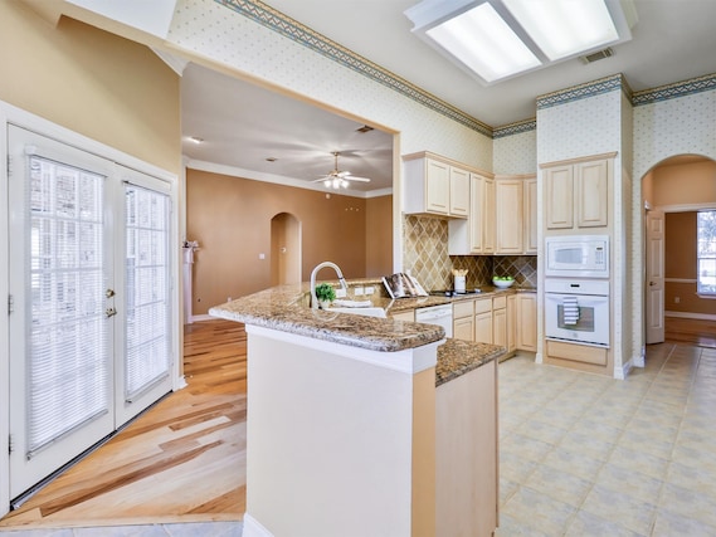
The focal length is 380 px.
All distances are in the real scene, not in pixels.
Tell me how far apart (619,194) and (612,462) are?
9.12 feet

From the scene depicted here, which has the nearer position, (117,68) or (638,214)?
(117,68)

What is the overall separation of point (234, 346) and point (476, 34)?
4537 millimetres

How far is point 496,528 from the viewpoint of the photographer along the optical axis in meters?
1.57

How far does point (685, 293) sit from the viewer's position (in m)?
7.54

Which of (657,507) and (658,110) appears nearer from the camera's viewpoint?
(657,507)

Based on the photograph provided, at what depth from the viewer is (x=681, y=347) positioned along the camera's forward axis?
5.09 meters

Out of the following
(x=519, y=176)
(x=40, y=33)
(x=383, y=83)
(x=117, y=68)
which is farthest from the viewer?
(x=519, y=176)

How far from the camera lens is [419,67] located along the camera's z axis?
148 inches

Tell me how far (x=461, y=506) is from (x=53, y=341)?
2.35 meters

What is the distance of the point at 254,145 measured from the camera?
20.2ft

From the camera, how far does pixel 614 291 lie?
12.7ft

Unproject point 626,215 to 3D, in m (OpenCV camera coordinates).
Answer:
(2.93, -0.58, 4.05)

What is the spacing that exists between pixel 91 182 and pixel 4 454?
160cm

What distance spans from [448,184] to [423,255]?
849 mm

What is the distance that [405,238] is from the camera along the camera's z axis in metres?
4.11

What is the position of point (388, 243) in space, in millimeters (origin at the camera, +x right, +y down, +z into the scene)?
(812, -663, 10044)

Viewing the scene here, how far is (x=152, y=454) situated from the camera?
8.29 feet

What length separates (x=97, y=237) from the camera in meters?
2.64

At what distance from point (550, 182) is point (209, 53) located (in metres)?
3.65

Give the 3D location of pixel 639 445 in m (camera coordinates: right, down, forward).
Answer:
(1.89, 1.19, 2.47)

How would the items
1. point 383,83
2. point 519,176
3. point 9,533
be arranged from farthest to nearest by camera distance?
1. point 519,176
2. point 383,83
3. point 9,533
